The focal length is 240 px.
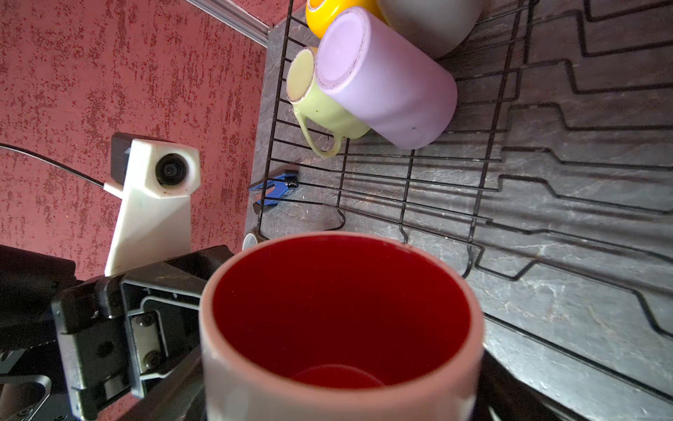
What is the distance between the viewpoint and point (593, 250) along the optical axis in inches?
7.34

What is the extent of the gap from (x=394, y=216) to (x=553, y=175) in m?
0.159

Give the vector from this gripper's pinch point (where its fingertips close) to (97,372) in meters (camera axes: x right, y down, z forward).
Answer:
(-0.121, 0.031, 0.028)

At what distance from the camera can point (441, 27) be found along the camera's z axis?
223mm

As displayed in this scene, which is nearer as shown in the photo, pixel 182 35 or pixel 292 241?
pixel 292 241

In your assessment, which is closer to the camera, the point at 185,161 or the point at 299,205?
the point at 185,161

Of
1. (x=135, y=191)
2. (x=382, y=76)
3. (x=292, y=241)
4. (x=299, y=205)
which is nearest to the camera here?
(x=292, y=241)

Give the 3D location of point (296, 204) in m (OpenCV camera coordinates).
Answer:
(-0.073, 0.000, 0.475)

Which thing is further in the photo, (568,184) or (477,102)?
(477,102)

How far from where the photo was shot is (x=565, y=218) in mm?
198

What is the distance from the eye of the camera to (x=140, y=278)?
0.413 feet

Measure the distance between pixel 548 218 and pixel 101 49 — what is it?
2.415ft

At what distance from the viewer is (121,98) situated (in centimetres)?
48.1

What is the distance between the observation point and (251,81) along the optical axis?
2.144 feet

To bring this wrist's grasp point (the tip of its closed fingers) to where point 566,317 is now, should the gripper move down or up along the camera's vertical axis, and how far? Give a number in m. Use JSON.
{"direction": "down", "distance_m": 0.037}

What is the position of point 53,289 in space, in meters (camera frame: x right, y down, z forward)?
(-0.181, 0.051, 0.153)

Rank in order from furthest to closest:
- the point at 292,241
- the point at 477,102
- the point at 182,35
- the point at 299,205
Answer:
the point at 182,35, the point at 299,205, the point at 477,102, the point at 292,241

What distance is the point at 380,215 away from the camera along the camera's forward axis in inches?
12.89

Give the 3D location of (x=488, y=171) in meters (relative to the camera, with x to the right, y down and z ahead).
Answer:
(0.158, -0.031, 0.239)

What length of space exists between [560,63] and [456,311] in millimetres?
250

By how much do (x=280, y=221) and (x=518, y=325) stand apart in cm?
41.4

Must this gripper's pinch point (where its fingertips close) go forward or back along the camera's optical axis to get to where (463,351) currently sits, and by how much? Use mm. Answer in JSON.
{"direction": "back", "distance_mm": 35}

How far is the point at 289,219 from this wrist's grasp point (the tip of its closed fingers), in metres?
0.403

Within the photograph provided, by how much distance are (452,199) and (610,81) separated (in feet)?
0.467

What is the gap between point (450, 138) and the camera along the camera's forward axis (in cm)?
26.6

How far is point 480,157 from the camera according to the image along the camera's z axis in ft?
0.803

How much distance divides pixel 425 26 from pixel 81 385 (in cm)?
33.8
